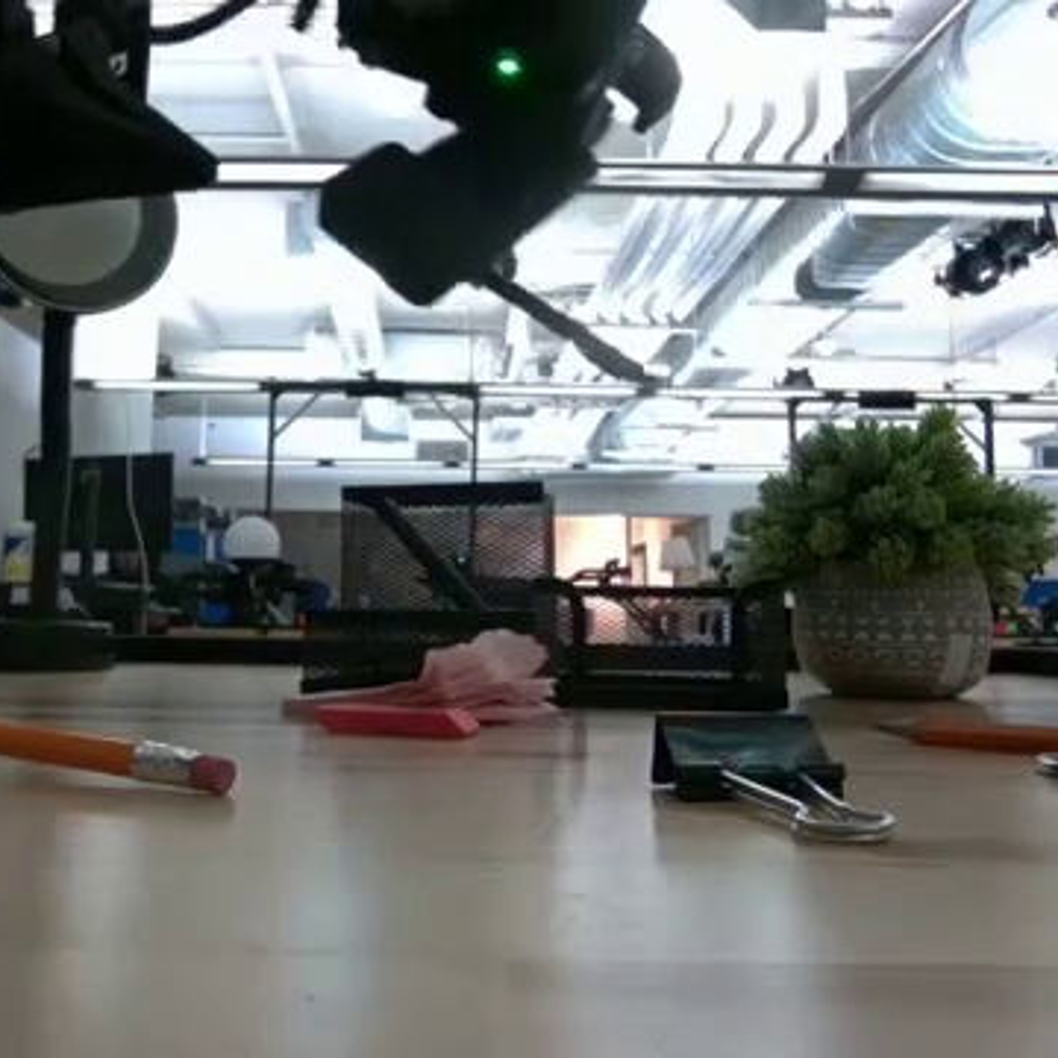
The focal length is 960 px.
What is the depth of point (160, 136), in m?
0.359
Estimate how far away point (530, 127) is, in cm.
36.9
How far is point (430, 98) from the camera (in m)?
0.387
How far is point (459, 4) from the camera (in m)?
0.354
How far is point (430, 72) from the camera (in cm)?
38.0
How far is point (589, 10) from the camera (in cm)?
32.2
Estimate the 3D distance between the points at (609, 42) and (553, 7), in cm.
2.5
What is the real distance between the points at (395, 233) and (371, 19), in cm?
8.3
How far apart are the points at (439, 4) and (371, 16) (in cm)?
2.9
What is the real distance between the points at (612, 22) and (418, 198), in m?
0.090
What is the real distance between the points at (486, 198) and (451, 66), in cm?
5.1
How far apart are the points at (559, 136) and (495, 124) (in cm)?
2.6
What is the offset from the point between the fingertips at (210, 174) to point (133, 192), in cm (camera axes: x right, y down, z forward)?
-2.9, 0.7, 0.0
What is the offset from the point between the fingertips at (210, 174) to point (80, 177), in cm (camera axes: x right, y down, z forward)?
-4.8, 0.3, -0.4
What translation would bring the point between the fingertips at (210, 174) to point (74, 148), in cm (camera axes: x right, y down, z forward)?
-4.9, -0.7, -0.8
